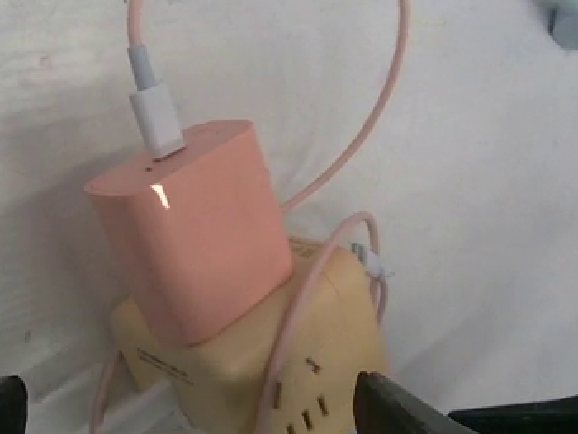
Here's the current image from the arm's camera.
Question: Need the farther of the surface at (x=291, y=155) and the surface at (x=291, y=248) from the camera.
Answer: The surface at (x=291, y=155).

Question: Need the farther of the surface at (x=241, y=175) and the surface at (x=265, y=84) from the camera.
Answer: The surface at (x=265, y=84).

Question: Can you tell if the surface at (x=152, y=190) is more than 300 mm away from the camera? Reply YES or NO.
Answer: NO.

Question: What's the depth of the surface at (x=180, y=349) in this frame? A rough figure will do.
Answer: About 159 mm.

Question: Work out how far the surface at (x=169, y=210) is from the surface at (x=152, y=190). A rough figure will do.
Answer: About 6 mm.

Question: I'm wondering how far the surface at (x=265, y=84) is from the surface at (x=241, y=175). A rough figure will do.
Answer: About 84 mm.

